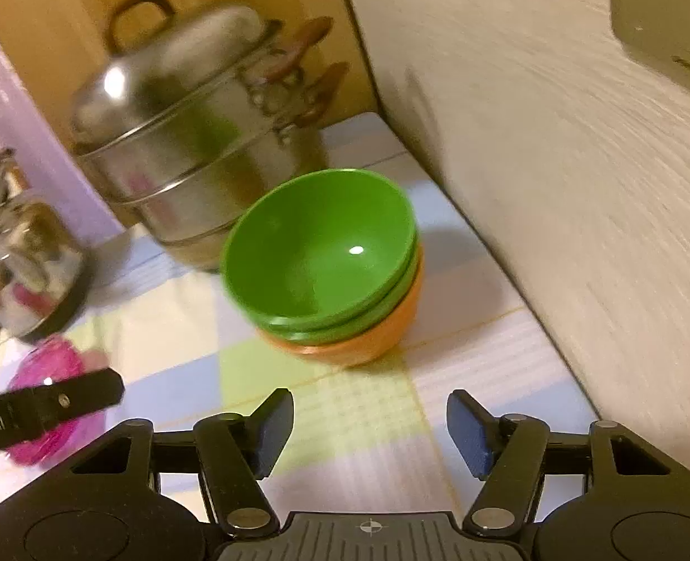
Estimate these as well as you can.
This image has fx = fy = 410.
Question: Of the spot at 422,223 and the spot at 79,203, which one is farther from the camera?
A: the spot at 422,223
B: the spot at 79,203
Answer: B

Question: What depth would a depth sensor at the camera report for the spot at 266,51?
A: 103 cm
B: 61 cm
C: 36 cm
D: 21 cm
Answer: C

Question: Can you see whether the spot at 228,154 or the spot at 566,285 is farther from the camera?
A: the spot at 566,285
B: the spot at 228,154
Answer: B

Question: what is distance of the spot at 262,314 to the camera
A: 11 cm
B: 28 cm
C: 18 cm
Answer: B

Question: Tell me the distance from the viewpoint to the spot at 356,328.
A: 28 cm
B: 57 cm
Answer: A

